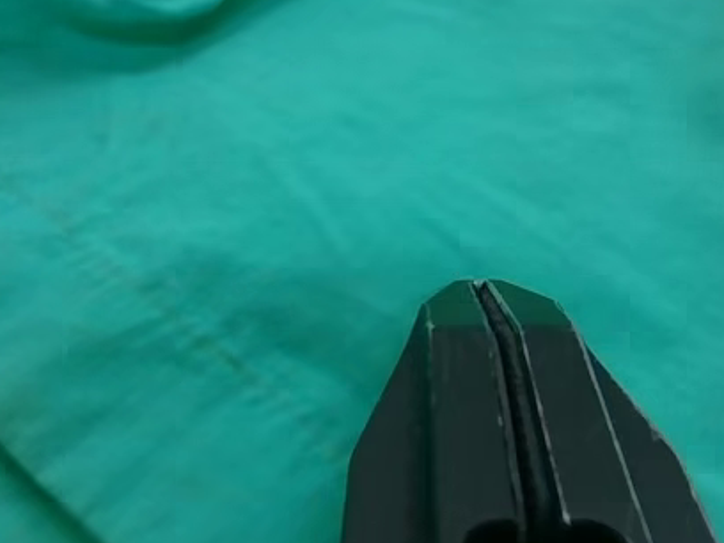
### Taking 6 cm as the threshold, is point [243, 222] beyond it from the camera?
Yes

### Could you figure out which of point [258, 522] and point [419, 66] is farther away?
Point [419, 66] is further.

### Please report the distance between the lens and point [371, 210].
Depth: 10.1 cm.

